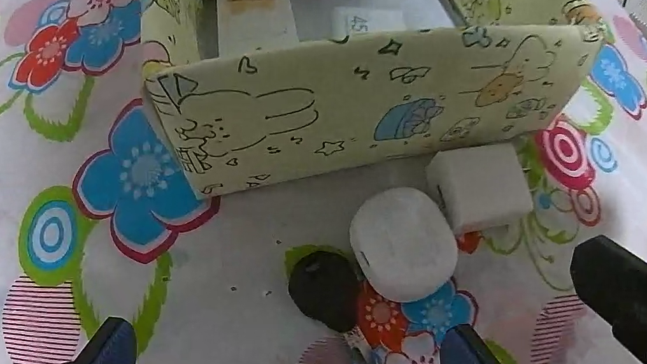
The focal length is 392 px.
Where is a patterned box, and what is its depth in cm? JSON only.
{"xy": [345, 104], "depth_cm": 13.5}
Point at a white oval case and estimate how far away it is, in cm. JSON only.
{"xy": [401, 247], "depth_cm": 16.9}
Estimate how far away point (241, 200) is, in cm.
19.7
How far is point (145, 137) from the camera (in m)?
0.21
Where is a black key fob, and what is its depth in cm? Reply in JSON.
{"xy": [323, 285], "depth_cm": 17.9}
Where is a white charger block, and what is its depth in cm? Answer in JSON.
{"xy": [478, 189], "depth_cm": 17.3}
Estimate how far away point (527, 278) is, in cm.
18.1
